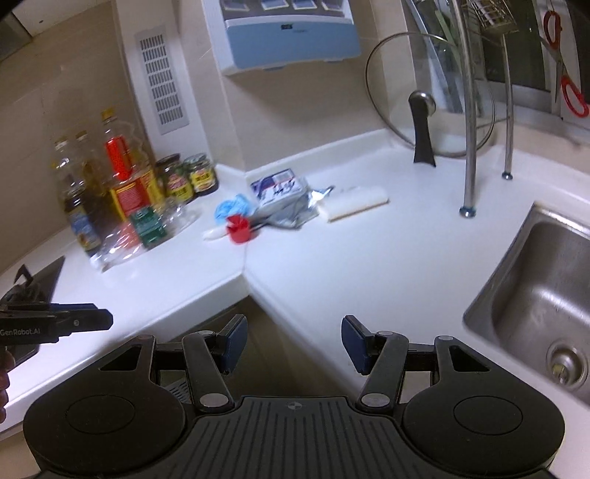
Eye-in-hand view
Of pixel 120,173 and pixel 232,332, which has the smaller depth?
pixel 232,332
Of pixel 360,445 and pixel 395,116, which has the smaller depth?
pixel 360,445
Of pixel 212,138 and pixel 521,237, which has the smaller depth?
pixel 521,237
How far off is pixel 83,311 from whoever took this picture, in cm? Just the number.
17.7
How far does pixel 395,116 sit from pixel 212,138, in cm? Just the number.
50.5
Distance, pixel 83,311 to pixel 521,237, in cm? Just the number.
54.4
